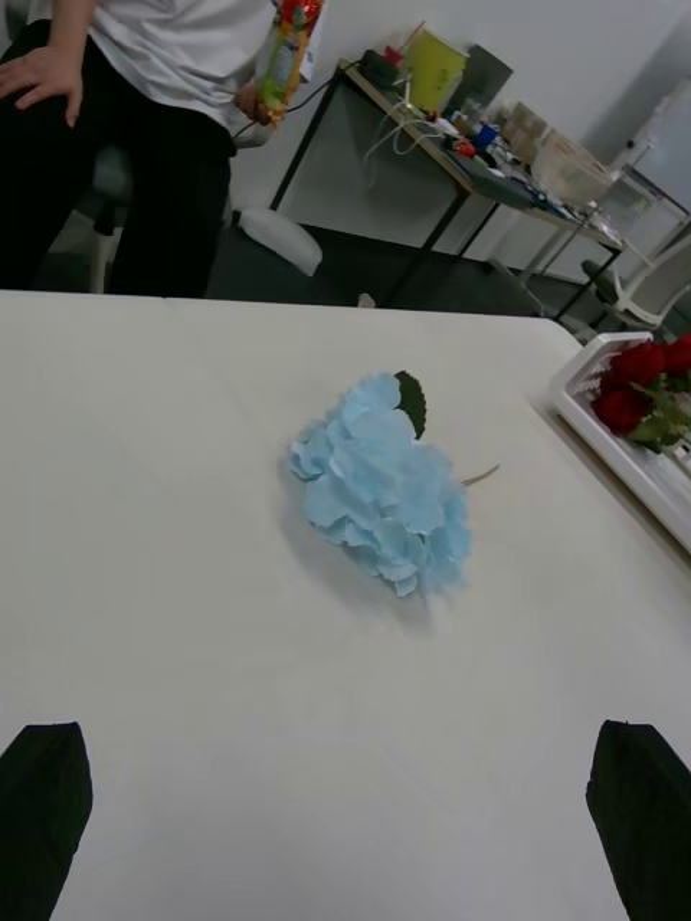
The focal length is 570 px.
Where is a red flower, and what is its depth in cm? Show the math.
Location: (622, 410)
Opposite edges: (606, 390), (638, 423)
Span in pixels = sqrt((638 - 606)^2 + (423 - 390)^2) = 46 px
Physical span: about 6.8 cm
Distance = focal length * physical span / span in pixels = 570 * 6.8 / 46 = 84.3 cm
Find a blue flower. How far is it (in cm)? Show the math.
Location: (366, 475)
Opposite edges: (325, 536), (446, 459)
Span in pixels = sqrt((446 - 325)^2 + (536 - 459)^2) = 143 px
Physical span: about 10.3 cm
Distance = focal length * physical span / span in pixels = 570 * 10.3 / 143 = 41.1 cm
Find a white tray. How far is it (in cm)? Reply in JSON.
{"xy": [572, 392], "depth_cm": 80.8}
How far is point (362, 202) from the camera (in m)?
2.678
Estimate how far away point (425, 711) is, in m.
0.356
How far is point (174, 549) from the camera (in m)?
0.339
